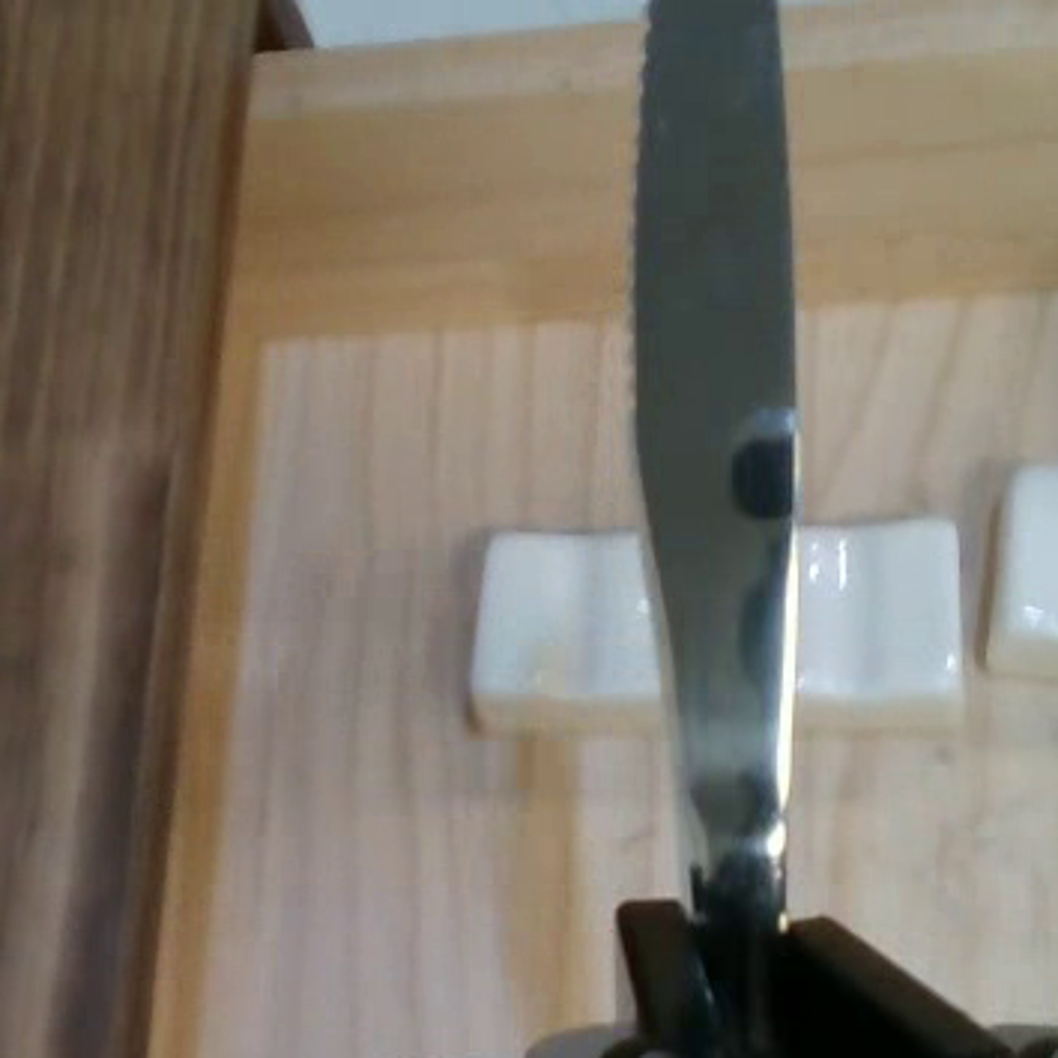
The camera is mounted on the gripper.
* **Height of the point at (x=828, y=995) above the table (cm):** 11.6
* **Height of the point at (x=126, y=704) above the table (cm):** 0.0
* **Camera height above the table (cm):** 28.2
